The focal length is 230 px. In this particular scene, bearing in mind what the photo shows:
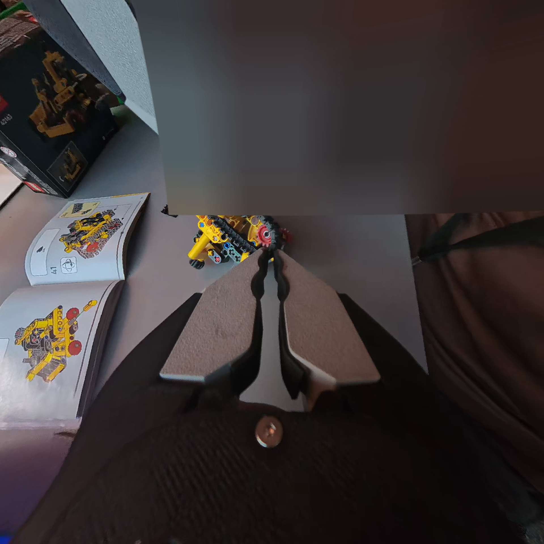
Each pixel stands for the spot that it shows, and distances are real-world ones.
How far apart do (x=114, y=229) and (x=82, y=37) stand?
0.165m

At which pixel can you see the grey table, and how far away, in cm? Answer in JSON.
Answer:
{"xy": [338, 279], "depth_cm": 20.3}

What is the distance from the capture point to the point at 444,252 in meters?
0.235

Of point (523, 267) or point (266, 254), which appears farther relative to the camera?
point (523, 267)

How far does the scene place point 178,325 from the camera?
8.1cm

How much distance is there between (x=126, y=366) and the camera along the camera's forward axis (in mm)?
67

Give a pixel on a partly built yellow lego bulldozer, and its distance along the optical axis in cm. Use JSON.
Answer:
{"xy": [223, 240], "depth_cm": 17.0}

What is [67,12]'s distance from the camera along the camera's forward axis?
10.1cm

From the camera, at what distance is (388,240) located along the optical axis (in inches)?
8.48

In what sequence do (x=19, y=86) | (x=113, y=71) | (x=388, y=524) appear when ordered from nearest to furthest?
(x=388, y=524), (x=113, y=71), (x=19, y=86)

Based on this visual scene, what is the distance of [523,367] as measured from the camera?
20.4cm

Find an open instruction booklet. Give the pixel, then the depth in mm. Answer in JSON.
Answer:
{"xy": [82, 244], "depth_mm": 229}

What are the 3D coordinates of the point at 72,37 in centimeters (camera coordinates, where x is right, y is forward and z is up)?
(-9.1, 10.5, 10.7)

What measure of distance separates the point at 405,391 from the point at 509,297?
0.225 meters

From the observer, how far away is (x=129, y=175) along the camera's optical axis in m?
0.298

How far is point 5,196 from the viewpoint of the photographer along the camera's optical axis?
299mm

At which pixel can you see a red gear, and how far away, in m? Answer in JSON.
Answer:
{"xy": [265, 234], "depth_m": 0.161}

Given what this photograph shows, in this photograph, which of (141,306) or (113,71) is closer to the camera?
(113,71)

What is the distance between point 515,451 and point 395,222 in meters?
0.283

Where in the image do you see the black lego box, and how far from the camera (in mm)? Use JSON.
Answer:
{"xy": [53, 118], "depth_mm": 254}

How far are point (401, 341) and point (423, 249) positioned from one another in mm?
113

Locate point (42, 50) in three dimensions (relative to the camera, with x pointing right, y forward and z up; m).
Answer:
(-0.233, 0.232, 0.225)
